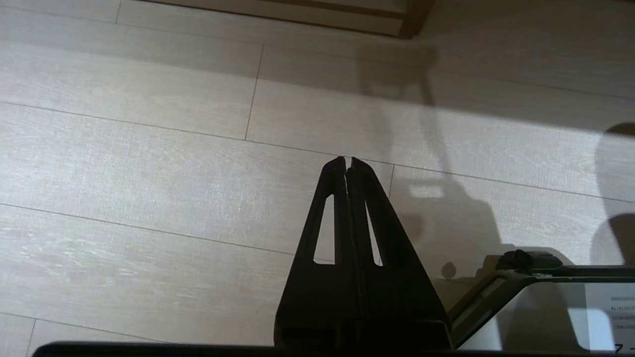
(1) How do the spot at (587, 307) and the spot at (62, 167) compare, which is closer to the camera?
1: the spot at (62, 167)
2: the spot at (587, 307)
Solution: 2
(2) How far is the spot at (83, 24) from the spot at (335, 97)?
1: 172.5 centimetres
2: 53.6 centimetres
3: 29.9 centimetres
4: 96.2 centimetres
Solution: 2
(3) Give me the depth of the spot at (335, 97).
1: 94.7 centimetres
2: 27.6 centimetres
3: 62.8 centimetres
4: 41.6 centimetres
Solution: 3
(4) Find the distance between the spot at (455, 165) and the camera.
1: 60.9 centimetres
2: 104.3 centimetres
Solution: 1
